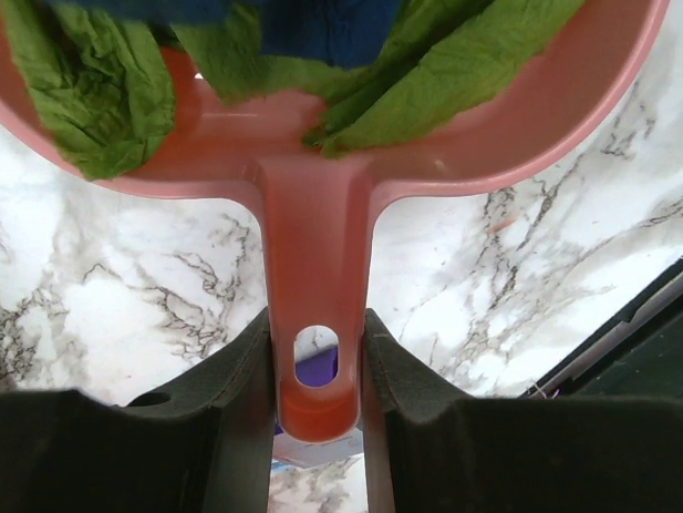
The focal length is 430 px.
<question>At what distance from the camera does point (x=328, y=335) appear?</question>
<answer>22.6cm.</answer>
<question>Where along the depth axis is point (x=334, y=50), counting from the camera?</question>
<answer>8.2cm.</answer>
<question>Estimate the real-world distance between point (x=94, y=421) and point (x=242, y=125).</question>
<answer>8.8cm.</answer>
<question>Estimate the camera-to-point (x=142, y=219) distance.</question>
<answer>17.0cm.</answer>
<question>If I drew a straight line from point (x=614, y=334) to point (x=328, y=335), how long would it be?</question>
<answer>16.5cm.</answer>
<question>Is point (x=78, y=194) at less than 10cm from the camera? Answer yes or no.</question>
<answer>No.</answer>
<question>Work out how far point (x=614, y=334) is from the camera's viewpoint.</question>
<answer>24.6cm.</answer>
